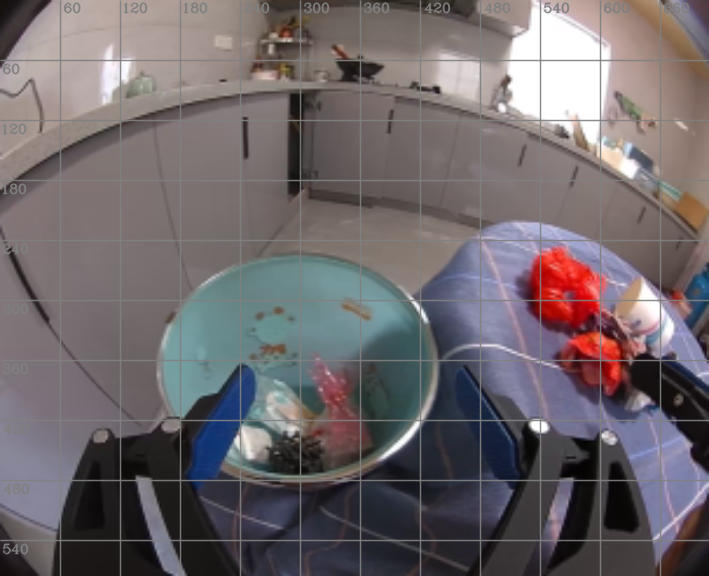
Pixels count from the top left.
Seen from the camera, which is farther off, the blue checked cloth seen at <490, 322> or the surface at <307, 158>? The surface at <307, 158>
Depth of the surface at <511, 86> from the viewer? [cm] 145 cm
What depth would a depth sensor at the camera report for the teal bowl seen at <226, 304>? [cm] 27 cm
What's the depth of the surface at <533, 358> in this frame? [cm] 18 cm
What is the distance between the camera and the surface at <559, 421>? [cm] 14 cm
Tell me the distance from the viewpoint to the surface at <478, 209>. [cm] 163 cm
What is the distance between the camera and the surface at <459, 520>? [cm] 11 cm
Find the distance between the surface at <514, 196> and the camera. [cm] 151 cm
